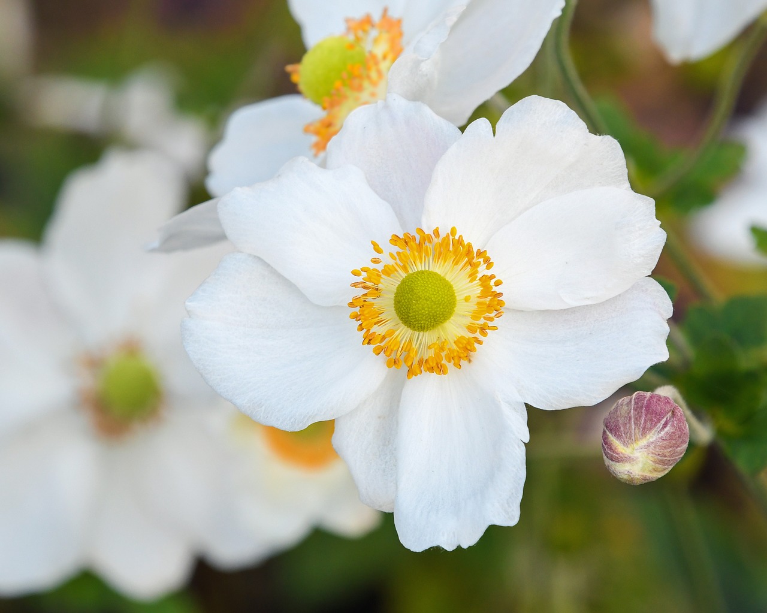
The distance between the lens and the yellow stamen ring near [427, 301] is 0.19 m.
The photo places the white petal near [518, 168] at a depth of 0.19 m.
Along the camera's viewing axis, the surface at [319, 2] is 0.23 m out.
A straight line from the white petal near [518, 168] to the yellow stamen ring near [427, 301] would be 0.02 m long.
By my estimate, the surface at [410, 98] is 0.20 m from the camera.
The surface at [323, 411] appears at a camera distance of 0.19 m.
